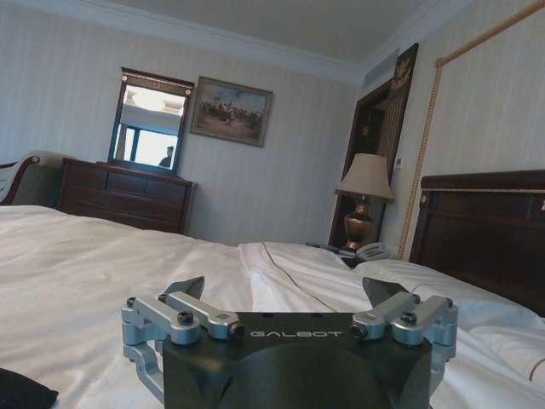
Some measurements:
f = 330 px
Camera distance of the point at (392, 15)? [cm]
About 266.3 cm.
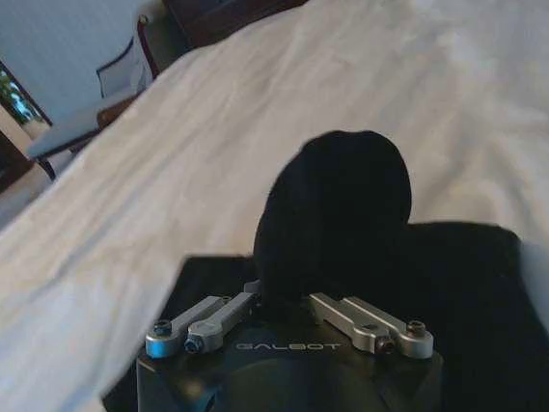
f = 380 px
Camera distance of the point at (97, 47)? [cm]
About 351.7 cm.
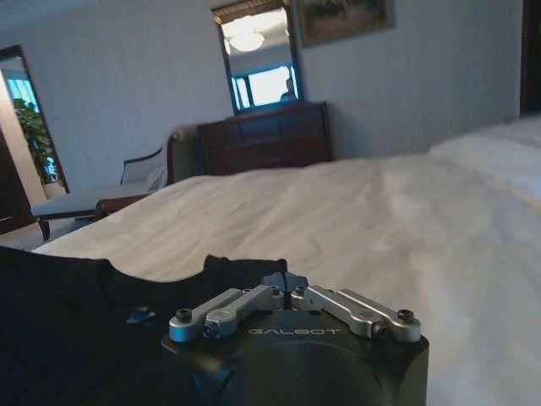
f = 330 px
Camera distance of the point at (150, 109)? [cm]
About 355.1 cm.
